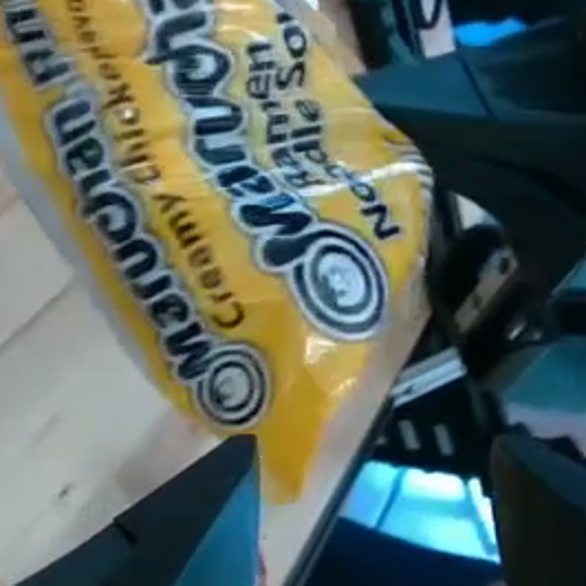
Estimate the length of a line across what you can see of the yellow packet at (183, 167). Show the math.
Actual span ≈ 7.2 cm
Edges: (65, 252), (336, 59)
Span in the image = sqrt((336 - 65)^2 + (252 - 59)^2) = 333 px
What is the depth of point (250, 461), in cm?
9.5
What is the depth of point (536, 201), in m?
0.20
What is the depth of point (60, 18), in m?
0.14
